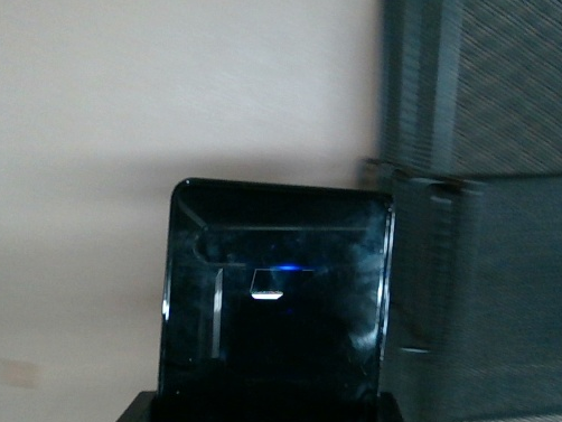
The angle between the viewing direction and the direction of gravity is 11°.
